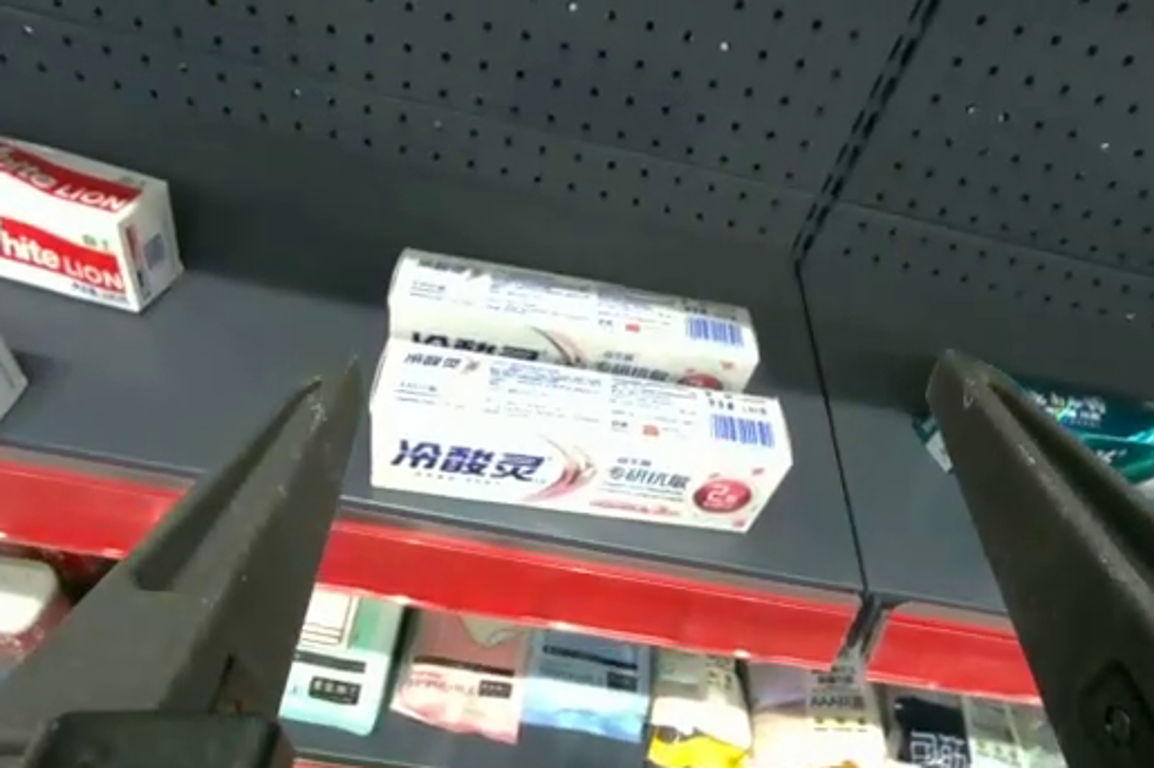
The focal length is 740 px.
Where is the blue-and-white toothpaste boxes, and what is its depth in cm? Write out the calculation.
Pixel: (5, 227)
Edge pixels: (3, 276), (38, 147)
Size in the image = sqrt((38 - 3)^2 + (276 - 147)^2) = 134 px
Actual size: about 7.0 cm
Distance from the camera = focal length * actual size / size in the image = 740 * 7.0 / 134 = 38.7 cm
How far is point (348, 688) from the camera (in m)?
0.64
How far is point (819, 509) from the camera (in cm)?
39.3
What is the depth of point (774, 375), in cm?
46.8
